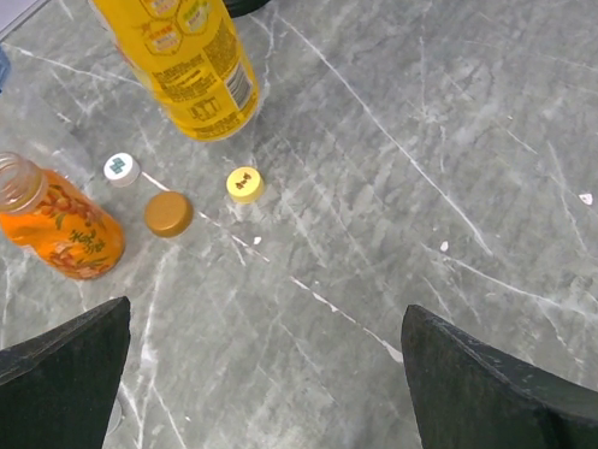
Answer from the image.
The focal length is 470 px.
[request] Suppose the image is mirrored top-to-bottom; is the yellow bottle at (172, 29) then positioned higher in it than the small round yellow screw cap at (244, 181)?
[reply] No.
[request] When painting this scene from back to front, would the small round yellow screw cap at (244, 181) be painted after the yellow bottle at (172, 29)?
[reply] No.
